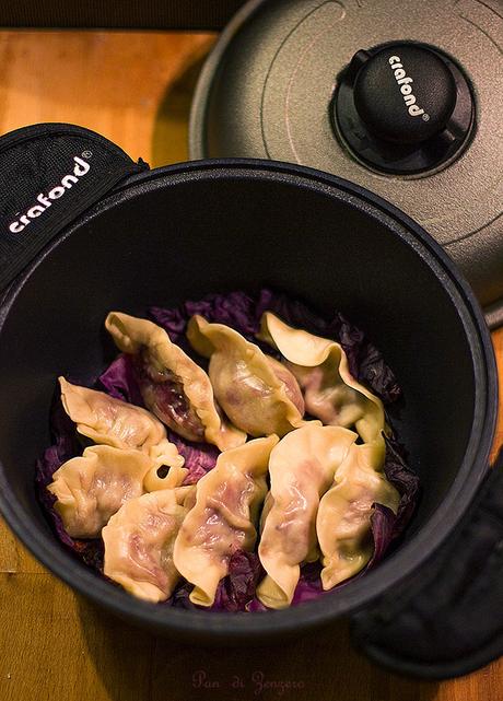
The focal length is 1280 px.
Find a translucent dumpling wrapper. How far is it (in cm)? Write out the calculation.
Pixel: (296, 504)
Edge pixels: (270, 607), (318, 423)
Apparent size = √((318 − 270)² + (607 − 423)²) = 190 px
True size ≈ 9.2 cm
Depth = focal length × true size / apparent size = 1280 × 9.2 / 190 = 62.0 cm
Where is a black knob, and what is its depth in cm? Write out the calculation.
Pixel: (402, 107)
Edge pixels: (336, 93), (472, 123)
Apparent size = √((472 − 336)² + (123 − 93)²) = 139 px
True size ≈ 7.1 cm
Depth = focal length × true size / apparent size = 1280 × 7.1 / 139 = 65.4 cm
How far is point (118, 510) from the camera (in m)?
0.629
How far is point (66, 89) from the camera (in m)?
0.777
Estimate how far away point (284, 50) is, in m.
0.693
